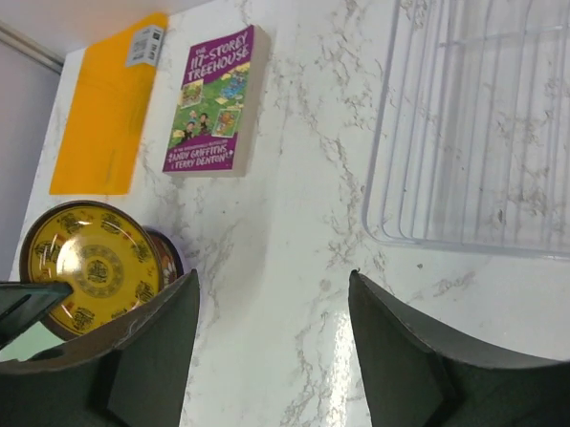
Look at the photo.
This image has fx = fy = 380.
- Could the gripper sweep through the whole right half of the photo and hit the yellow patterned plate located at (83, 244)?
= no
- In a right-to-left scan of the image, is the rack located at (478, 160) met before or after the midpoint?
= before
